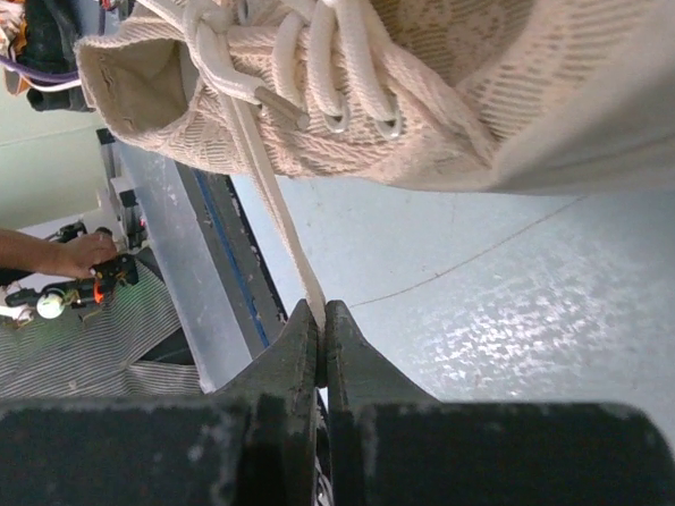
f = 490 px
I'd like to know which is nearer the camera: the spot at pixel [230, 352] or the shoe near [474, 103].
shoe near [474, 103]

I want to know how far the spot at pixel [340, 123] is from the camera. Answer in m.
0.106

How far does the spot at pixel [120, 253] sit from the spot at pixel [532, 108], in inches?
40.9

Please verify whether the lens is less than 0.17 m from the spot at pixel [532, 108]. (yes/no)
yes

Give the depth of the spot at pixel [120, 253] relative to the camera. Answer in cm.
99.4

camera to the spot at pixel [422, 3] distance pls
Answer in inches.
3.9

